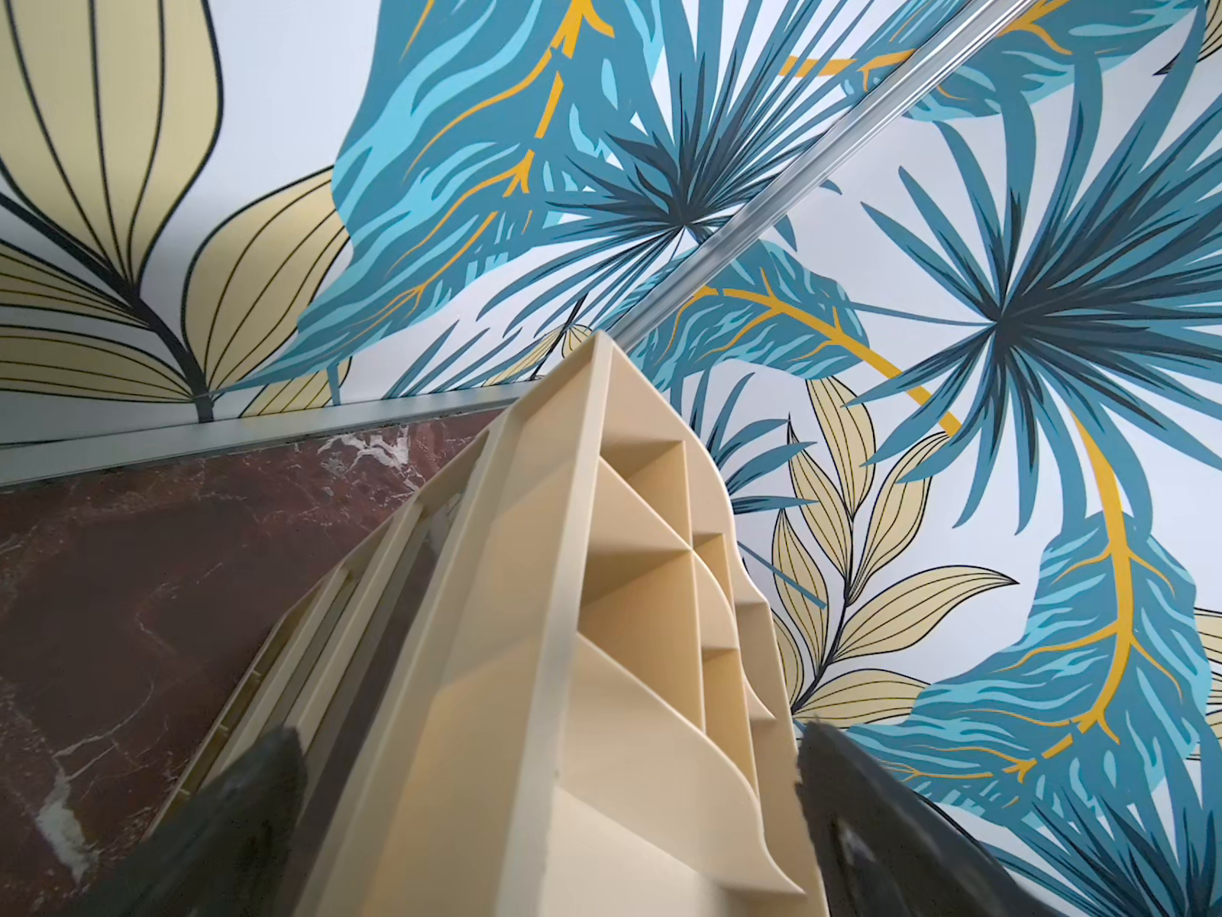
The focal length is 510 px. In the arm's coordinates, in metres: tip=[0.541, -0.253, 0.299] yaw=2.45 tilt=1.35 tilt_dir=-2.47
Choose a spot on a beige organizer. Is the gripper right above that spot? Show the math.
Beige organizer: at (548, 804)
Where the gripper would land: (141, 910)
Error right in the picture ≈ -0.009 m, after correcting for the viewing angle (in raw pixels, the point is right of the landing spot)
Error up in the picture ≈ -0.011 m, after correcting for the viewing angle (in raw pixels, the point is above the landing spot)
Picture right, in the arm's axes = (cos(yaw), sin(yaw)) = (cos(2.45), sin(2.45)) = (-0.770, 0.638)
Picture up, in the arm's axes = (-sin(yaw), cos(yaw)) = (-0.638, -0.770)
Move = error right * picture right + error up * picture up = -0.009 * (-0.770, 0.638) + (-0.011) * (-0.638, -0.770) = (0.014, 0.003) m
Goal = tip + move = (0.541, -0.253) + (0.014, 0.003) = (0.555, -0.250) m
Length of the move = sqrt(0.014^2 + 0.003^2) = 0.014 m
Lined up (within 0.02 m)? 0.014 < 0.02, so yes
